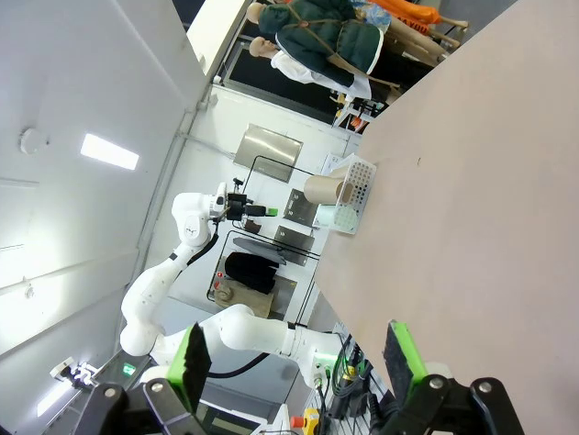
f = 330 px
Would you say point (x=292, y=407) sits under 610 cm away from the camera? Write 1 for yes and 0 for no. 1
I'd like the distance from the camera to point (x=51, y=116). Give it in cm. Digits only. 162.5
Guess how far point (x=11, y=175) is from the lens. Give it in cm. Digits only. 142.9
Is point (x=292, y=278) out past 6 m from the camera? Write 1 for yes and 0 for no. 0
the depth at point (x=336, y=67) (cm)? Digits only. 202.6
